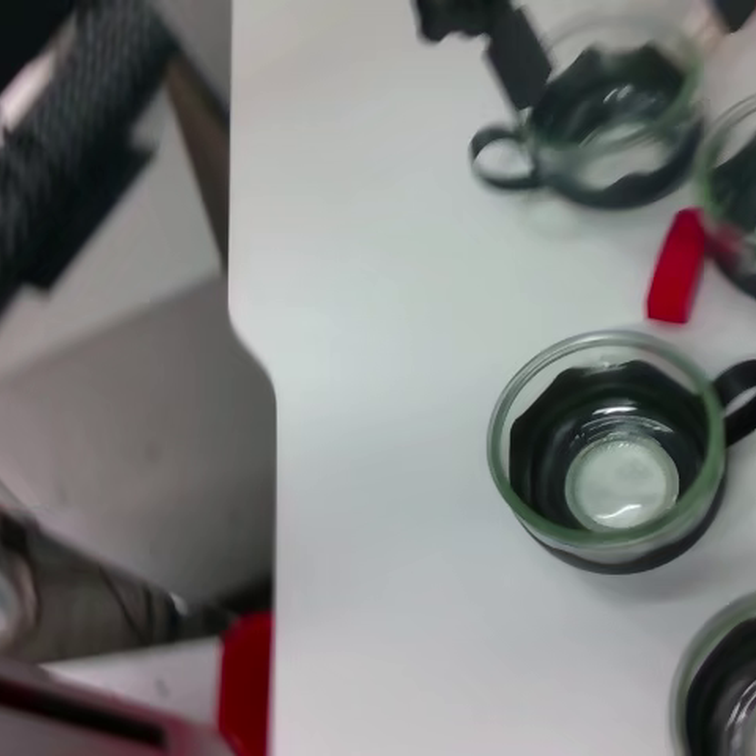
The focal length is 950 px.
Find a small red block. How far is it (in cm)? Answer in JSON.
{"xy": [681, 259], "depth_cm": 36.3}
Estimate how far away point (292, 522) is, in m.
0.38
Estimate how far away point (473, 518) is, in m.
0.36
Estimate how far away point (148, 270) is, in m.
0.77
